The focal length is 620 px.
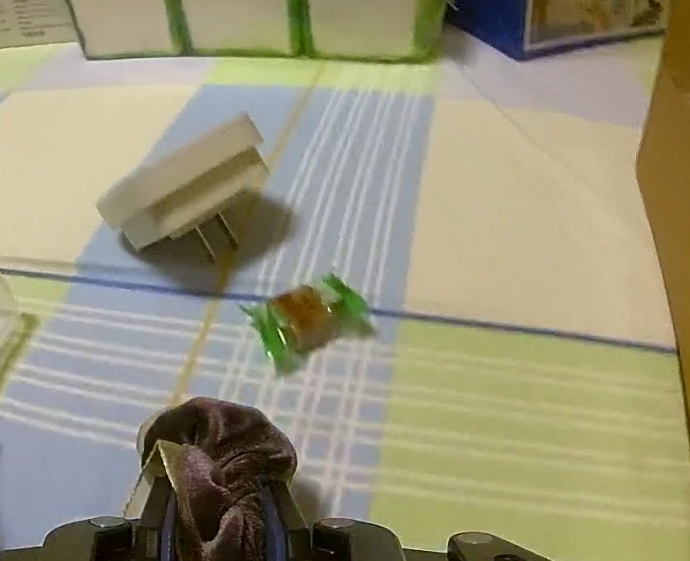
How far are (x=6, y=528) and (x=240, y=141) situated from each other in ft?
0.557

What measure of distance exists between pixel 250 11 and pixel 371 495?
1.046 feet

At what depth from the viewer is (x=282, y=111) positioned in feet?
1.173

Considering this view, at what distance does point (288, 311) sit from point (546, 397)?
10.1cm

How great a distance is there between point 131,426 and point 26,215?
0.496 ft

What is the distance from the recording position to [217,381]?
0.225m

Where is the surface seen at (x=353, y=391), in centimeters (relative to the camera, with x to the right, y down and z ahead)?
(0.3, 3.9, 22.3)

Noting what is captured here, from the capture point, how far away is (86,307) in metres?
0.251

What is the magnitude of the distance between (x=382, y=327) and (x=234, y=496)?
0.406 ft

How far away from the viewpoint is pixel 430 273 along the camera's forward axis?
265 millimetres

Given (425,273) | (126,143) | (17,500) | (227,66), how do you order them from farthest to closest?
(227,66) > (126,143) > (425,273) > (17,500)

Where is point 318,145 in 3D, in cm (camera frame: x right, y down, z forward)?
(-1.2, -7.2, 33.2)

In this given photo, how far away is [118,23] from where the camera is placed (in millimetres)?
399

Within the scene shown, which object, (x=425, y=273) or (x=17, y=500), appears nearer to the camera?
(x=17, y=500)

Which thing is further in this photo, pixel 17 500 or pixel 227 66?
pixel 227 66

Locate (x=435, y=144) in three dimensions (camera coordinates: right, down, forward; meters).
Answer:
(0.050, -0.073, 0.333)

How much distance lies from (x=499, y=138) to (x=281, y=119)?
122mm

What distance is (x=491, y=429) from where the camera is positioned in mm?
212

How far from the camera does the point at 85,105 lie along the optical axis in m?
0.373

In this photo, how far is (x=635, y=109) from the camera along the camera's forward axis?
1.218 feet

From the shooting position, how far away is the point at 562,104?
1.208 feet

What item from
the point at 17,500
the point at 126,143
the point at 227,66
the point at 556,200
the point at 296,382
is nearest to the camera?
the point at 17,500

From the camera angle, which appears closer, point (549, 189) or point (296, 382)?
point (296, 382)
